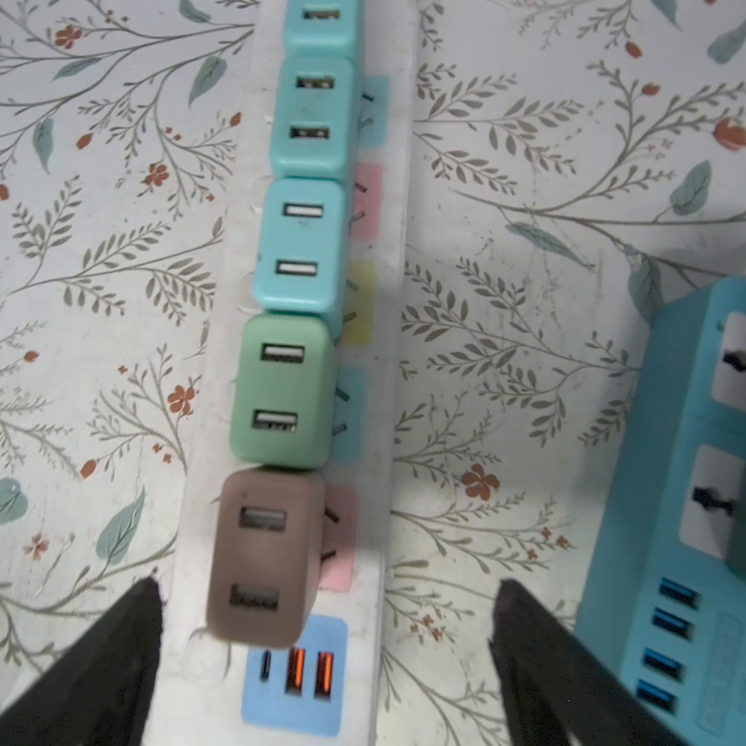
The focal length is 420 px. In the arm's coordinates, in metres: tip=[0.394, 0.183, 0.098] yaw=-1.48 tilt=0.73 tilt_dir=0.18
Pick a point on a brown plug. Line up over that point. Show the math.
Brown plug: at (267, 558)
Where the gripper would land: (335, 558)
Error right in the image ≈ -0.016 m
Error up in the image ≈ 0.007 m
Image right, in the arm's axes = (cos(yaw), sin(yaw)) = (cos(-1.48), sin(-1.48)) = (0.091, -0.996)
Image up, in the arm's axes = (-sin(yaw), cos(yaw)) = (0.996, 0.091)
Move = error right × image right + error up × image up = -0.016 × (0.091, -0.996) + 0.007 × (0.996, 0.091) = (0.006, 0.017) m
New position = tip + move = (0.394, 0.183) + (0.006, 0.017) = (0.400, 0.200) m
Distance to move = √(0.006² + 0.017²) = 0.018 m
Lined up already (within 0.02 m)? 0.018 < 0.02, so yes
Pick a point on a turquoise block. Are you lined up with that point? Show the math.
Turquoise block: at (644, 484)
Where the gripper would land: (335, 558)
Error right in the image ≈ 0.116 m
Error up in the image ≈ 0.023 m
Image right, in the arm's axes = (cos(yaw), sin(yaw)) = (cos(-1.48), sin(-1.48)) = (0.091, -0.996)
Image up, in the arm's axes = (-sin(yaw), cos(yaw)) = (0.996, 0.091)
Move = error right × image right + error up × image up = 0.116 × (0.091, -0.996) + 0.023 × (0.996, 0.091) = (0.033, -0.113) m
New position = tip + move = (0.394, 0.183) + (0.033, -0.113) = (0.427, 0.070) m
Distance to move = √(0.033² + (-0.113)²) = 0.118 m
Lined up (within 0.02 m)? 0.118 ≥ 0.02, so no
